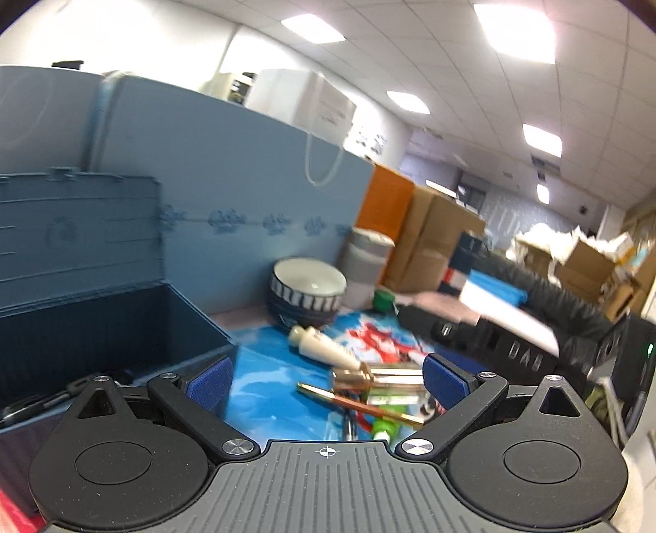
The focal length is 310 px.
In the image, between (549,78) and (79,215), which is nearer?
(79,215)

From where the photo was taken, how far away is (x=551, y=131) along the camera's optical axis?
2.735 meters

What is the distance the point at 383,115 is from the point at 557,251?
473.7cm

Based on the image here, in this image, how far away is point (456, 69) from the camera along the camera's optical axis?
8.430 feet

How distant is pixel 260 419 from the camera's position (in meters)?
0.272

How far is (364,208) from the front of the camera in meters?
0.638

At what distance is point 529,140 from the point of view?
133.34 inches

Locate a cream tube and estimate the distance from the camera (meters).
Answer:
(320,347), 0.382 meters

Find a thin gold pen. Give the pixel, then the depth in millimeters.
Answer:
(357,404), 304 millimeters

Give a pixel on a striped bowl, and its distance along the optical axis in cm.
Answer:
(308, 287), 41.7 cm

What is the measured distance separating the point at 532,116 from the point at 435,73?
4.276 ft

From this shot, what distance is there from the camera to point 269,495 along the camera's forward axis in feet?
0.151

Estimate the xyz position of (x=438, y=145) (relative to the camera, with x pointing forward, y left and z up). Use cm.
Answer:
(546.9, -220.7, 279.4)

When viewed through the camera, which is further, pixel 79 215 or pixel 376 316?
pixel 376 316

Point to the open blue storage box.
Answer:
[82,287]

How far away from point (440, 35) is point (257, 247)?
3.004 metres

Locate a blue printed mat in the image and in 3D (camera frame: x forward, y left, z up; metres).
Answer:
(267,398), at (0.302, 0.066, -0.121)

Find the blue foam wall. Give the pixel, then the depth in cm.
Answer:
(246, 185), 35.1 cm

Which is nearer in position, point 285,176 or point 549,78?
point 285,176

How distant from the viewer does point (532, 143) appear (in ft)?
11.140

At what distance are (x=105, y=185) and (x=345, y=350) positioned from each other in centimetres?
32.9

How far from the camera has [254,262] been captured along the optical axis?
1.393 feet

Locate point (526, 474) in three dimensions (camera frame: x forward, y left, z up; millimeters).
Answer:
(44, -40, -39)
